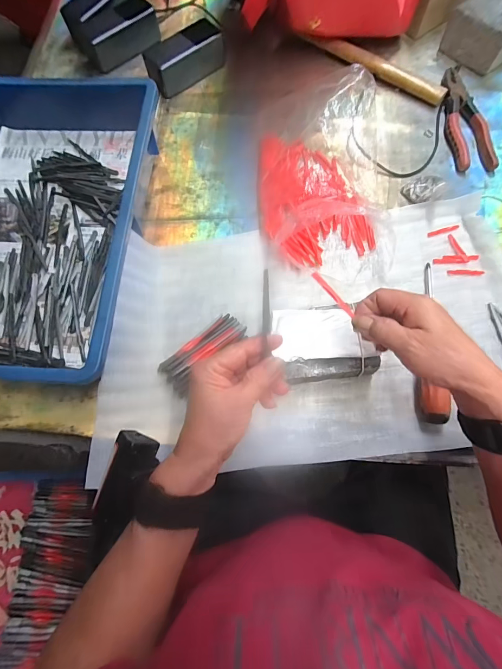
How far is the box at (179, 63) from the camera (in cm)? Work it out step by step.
Opposite edges: (149, 77), (222, 35)
Real size across the view ≈ 13.9 cm
Size in pixels = √((222 − 149)² + (77 − 35)²) = 84 px
Focal length ≈ 340 px
Depth = focal length × real size ÷ size in pixels = 340 × 13.9 ÷ 84 = 56.3 cm
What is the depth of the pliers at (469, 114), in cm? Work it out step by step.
Opposite edges: (453, 66), (489, 175)
Real size across the view ≈ 17.7 cm
Size in pixels = √((489 − 453)² + (175 − 66)²) = 115 px
Depth = focal length × real size ÷ size in pixels = 340 × 17.7 ÷ 115 = 52.3 cm
